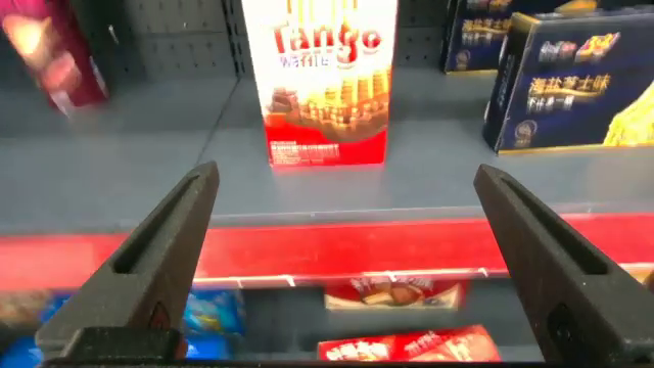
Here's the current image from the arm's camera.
<question>what depth is the point at (x=151, y=47) at</question>
<answer>Roughly 45.2 cm from the viewpoint.</answer>
<question>What depth would a depth sensor at the camera report for the point at (x=278, y=153)?</question>
<answer>Roughly 30.1 cm.</answer>
<question>Find the distance between the point at (x=418, y=224) and the camera.</question>
<answer>Depth: 24.8 cm.</answer>
<question>What is the distance between the point at (x=418, y=224) and the point at (x=237, y=251), measured point to point?</question>
<answer>Best guess: 13.7 cm.</answer>
